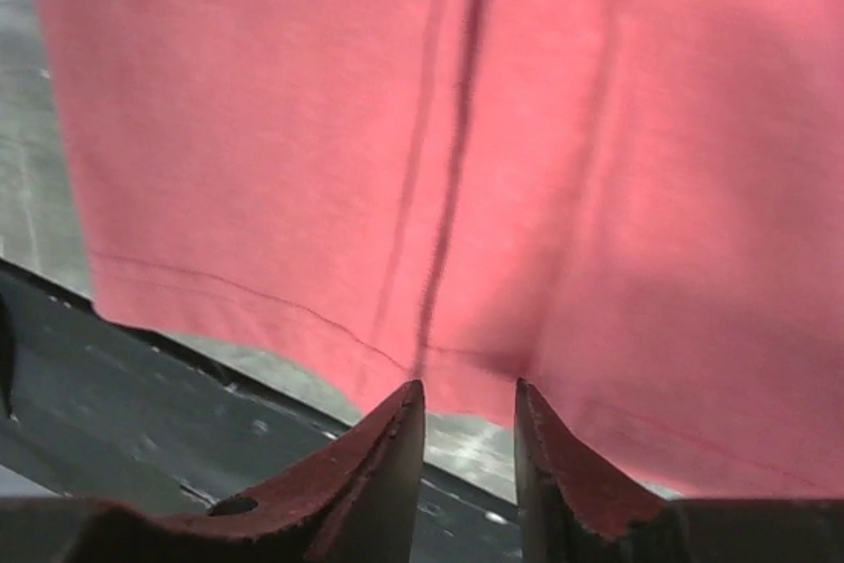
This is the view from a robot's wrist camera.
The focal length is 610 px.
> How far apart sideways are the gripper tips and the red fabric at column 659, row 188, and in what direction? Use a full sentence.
Measured left/right from the fingertips, the red fabric at column 659, row 188 sits 41 mm right.
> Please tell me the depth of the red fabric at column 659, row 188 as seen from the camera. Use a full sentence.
Measured from the camera, the red fabric at column 659, row 188 is 129 mm away.
